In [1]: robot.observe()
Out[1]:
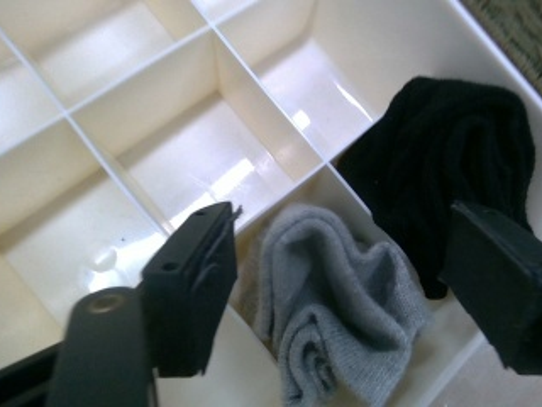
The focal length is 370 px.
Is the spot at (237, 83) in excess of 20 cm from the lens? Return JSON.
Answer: {"result": false}
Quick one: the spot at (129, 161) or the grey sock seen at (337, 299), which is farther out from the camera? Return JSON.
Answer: {"result": "spot at (129, 161)"}
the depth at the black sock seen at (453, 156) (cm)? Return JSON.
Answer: {"result_cm": 11.0}
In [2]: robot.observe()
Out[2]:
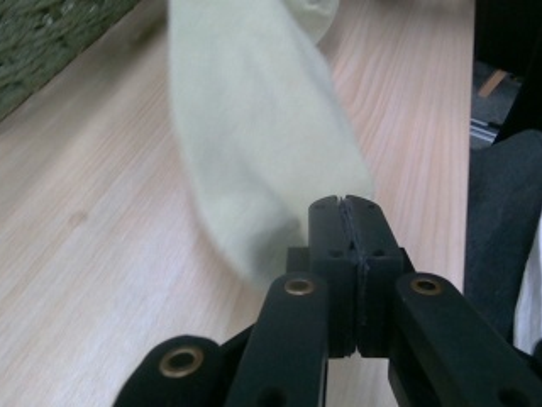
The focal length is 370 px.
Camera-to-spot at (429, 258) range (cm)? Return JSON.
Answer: {"result_cm": 15.1}
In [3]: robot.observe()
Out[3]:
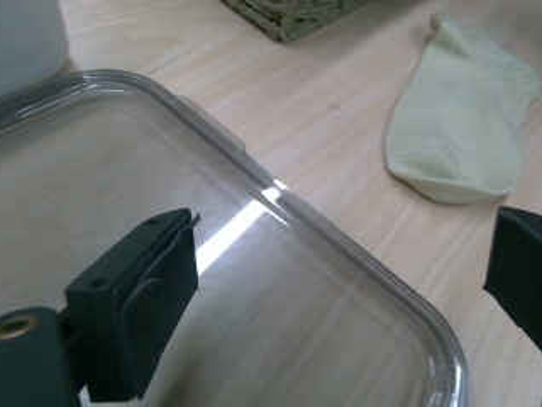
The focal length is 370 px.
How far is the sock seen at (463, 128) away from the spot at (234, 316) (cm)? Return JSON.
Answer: {"result_cm": 17.2}
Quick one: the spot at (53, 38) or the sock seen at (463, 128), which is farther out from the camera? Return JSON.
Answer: {"result": "sock seen at (463, 128)"}
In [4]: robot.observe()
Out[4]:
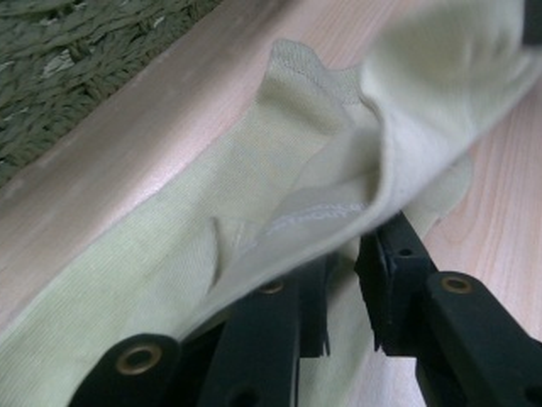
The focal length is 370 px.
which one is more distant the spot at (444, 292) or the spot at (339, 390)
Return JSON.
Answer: {"result": "spot at (339, 390)"}
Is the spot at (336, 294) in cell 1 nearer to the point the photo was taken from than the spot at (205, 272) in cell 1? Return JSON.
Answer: {"result": false}
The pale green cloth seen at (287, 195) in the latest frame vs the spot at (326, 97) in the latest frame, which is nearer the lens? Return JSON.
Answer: {"result": "pale green cloth seen at (287, 195) in the latest frame"}
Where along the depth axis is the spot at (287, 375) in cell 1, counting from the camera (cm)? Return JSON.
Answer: {"result_cm": 10.2}
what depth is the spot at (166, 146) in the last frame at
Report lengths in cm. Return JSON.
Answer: {"result_cm": 12.3}
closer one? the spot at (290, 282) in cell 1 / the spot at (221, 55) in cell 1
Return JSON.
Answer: {"result": "spot at (290, 282) in cell 1"}
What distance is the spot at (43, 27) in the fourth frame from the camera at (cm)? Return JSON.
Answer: {"result_cm": 9.1}
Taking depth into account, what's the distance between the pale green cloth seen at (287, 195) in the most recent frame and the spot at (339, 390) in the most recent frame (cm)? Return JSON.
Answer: {"result_cm": 5.5}
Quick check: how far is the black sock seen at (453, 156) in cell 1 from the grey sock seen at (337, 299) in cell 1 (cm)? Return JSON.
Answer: {"result_cm": 5.7}
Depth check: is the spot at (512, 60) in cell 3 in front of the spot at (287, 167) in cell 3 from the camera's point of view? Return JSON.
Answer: {"result": false}
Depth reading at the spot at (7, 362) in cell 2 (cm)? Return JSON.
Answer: {"result_cm": 11.4}
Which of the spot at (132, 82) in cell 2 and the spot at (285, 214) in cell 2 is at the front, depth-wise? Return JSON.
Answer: {"result": "spot at (285, 214) in cell 2"}
